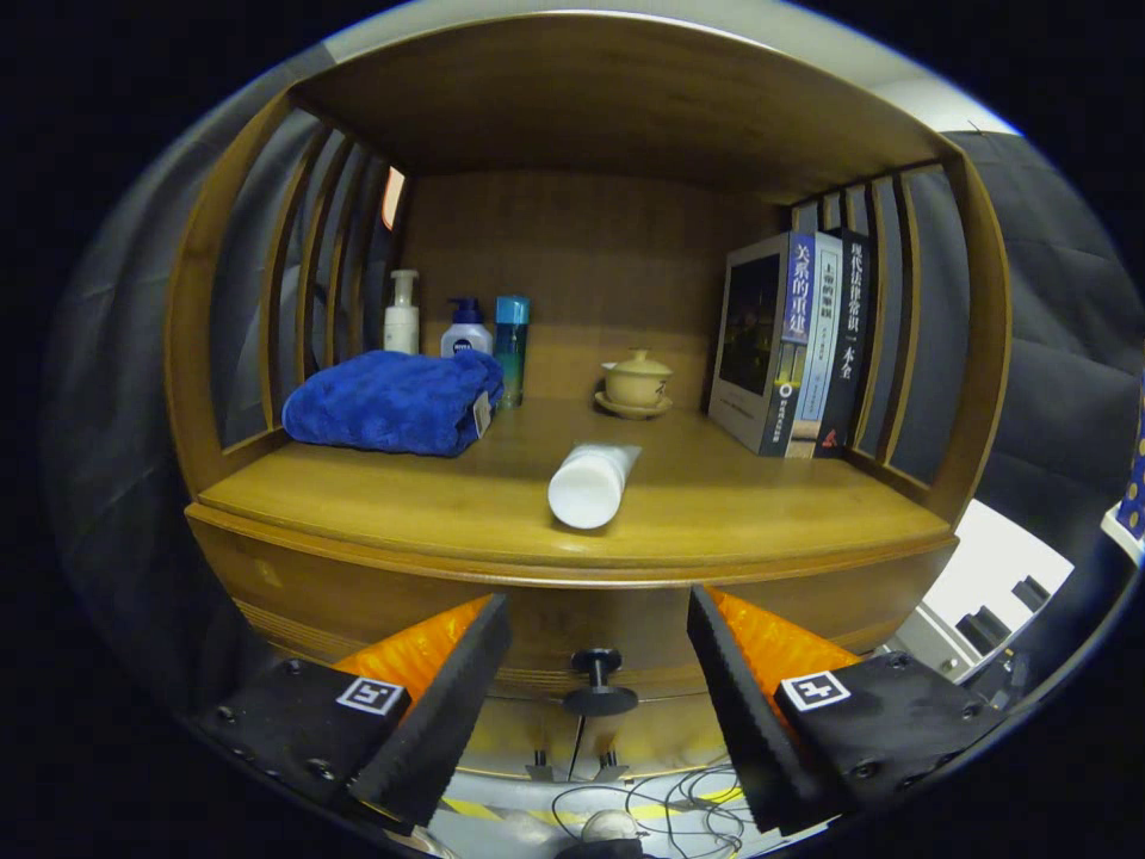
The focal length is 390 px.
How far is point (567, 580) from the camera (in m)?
0.171
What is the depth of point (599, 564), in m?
0.183
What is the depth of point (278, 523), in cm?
16.7
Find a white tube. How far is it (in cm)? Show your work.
Location: (589, 484)
Edges: (557, 469), (621, 494)
Span in pixels = √((621 - 557)² + (494 - 469)²) = 69 px
Actual span ≈ 3.6 cm
Distance from the camera = focal length × actual span / span in pixels = 390 × 3.6 / 69 = 20.3 cm
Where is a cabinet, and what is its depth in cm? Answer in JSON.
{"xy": [589, 622], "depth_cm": 17.9}
